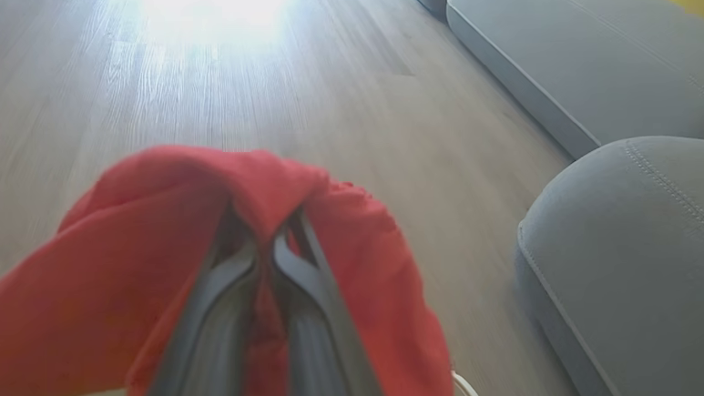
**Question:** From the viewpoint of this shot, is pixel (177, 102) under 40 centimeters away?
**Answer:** No.

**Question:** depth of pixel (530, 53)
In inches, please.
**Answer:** About 51.8 inches.

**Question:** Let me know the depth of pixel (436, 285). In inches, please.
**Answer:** About 32.1 inches.

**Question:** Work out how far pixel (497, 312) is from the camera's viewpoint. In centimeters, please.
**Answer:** About 81.7 centimeters.

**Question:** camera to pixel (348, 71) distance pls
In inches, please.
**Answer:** About 51.1 inches.

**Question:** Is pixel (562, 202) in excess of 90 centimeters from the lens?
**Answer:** No.

